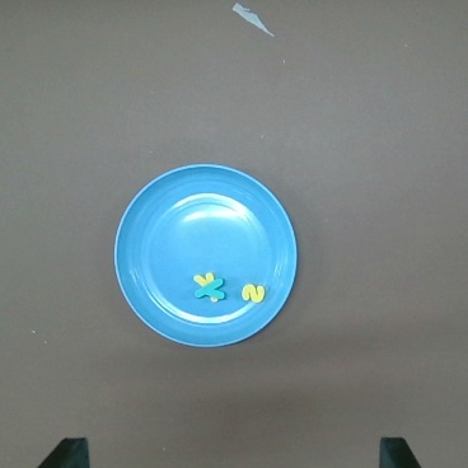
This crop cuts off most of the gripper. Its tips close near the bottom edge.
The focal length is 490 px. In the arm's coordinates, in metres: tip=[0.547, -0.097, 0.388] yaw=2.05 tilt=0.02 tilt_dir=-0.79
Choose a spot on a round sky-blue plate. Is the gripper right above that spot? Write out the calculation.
Round sky-blue plate: pixel (162, 219)
Where the gripper would land: (266, 285)
Error right in the image ≈ -0.114 m
Error up in the image ≈ 0.075 m
Image right, in the arm's axes = (cos(yaw), sin(yaw)) = (cos(2.05), sin(2.05)) = (-0.461, 0.887)
Image up, in the arm's axes = (-sin(yaw), cos(yaw)) = (-0.887, -0.461)
Move = error right · image right + error up · image up = -0.114 · (-0.461, 0.887) + 0.075 · (-0.887, -0.461) = (-0.014, -0.136) m
New position = tip + move = (0.547, -0.097) + (-0.014, -0.136) = (0.533, -0.233) m
Length of the move = √((-0.014)² + (-0.136)²) = 0.137 m
Lined up (within 0.02 m)? 0.137 ≥ 0.02, so no
